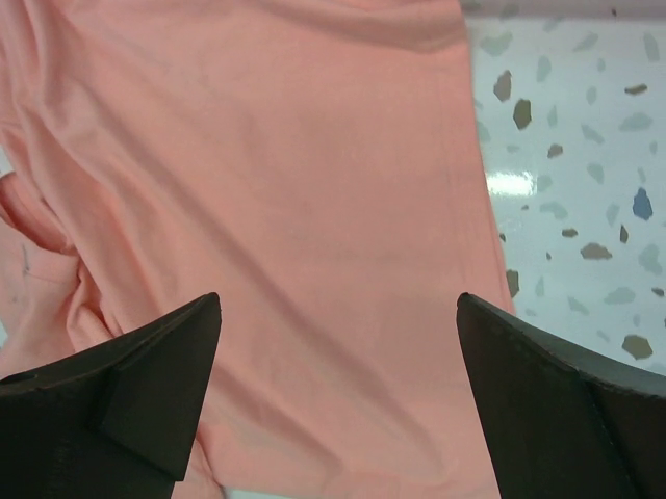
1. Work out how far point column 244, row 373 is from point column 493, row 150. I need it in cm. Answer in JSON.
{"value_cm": 24.7}
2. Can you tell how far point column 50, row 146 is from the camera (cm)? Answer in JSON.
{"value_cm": 31.8}
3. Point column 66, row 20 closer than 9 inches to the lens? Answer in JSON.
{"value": false}
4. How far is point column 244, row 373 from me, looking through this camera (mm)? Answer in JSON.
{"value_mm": 315}
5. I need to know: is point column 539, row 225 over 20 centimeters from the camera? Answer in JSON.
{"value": true}
